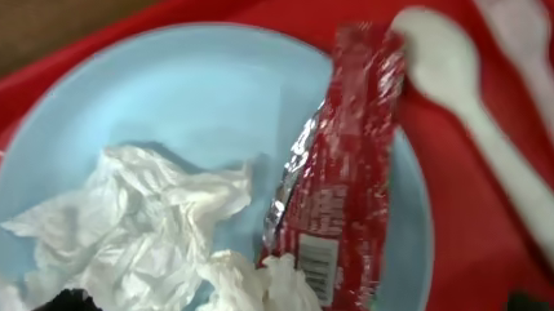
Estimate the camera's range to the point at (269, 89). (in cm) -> 19.3 cm
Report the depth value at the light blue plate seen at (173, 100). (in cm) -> 19.3 cm
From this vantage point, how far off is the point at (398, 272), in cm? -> 18.5 cm
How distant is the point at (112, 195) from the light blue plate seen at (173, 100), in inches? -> 2.0 in
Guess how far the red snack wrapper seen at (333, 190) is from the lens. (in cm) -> 17.1 cm
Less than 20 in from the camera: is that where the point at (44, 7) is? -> yes
